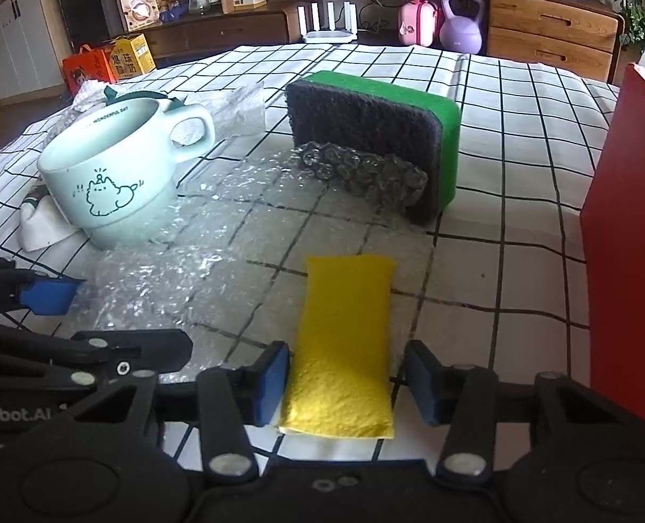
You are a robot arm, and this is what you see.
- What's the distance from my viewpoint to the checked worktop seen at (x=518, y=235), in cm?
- approx. 21.2 centimeters
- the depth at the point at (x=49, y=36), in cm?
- approx. 196.7 centimeters
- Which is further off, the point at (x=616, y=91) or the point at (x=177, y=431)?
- the point at (x=616, y=91)
